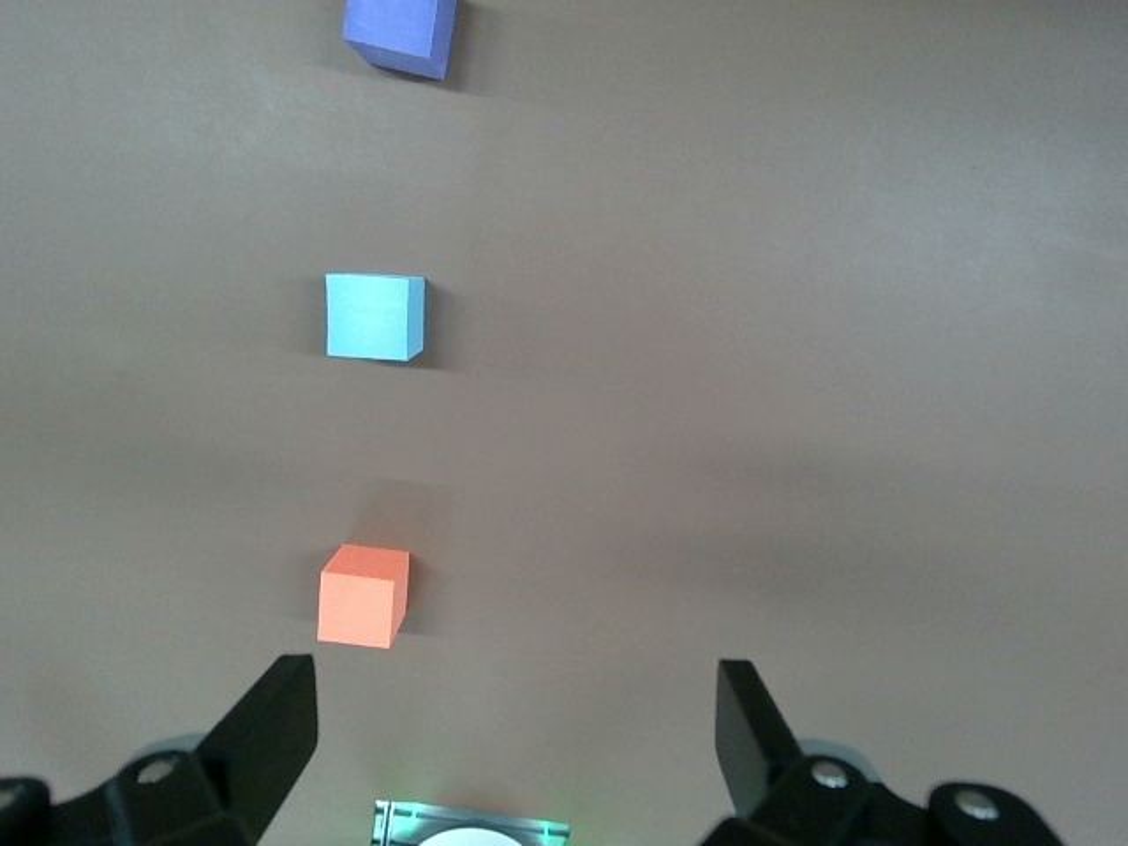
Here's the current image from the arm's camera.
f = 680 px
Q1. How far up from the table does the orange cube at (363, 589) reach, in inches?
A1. Roughly 2.3 in

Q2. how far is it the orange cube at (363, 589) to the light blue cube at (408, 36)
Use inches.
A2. Roughly 16.2 in

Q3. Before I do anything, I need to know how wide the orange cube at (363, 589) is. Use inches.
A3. Roughly 2.8 in

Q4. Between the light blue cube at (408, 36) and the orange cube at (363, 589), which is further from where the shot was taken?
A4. The orange cube

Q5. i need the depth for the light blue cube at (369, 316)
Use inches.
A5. Roughly 19.7 in

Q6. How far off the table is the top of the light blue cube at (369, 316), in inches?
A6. Roughly 2.3 in

